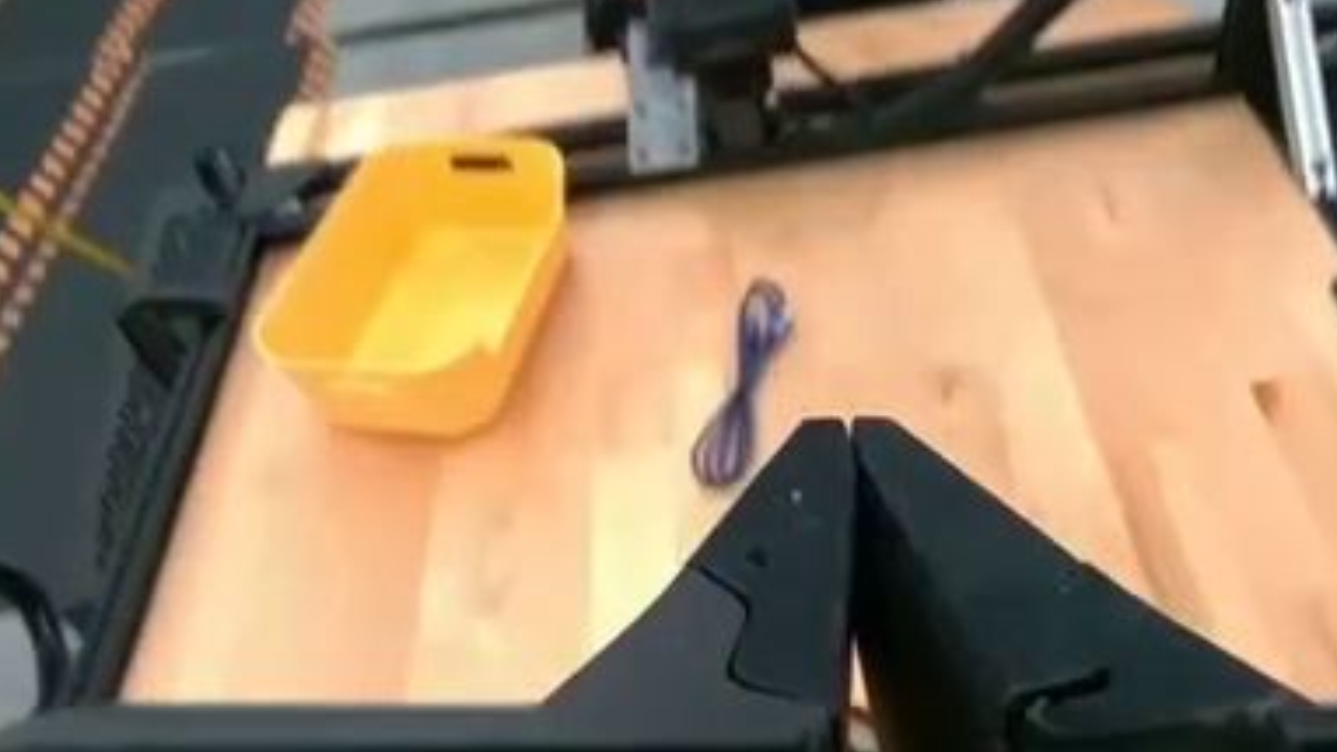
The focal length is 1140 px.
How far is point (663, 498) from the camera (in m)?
0.630
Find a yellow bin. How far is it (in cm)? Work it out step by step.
Pixel: (414, 285)
Endpoints: (342, 430), (505, 136)
Apparent size = √((505 − 342)² + (430 − 136)²) = 336 px
Actual size ≈ 21.8 cm
Distance from the camera = focal length × actual size / apparent size = 1140 × 21.8 / 336 = 74.0 cm
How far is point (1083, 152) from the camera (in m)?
0.780
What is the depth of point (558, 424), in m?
0.677
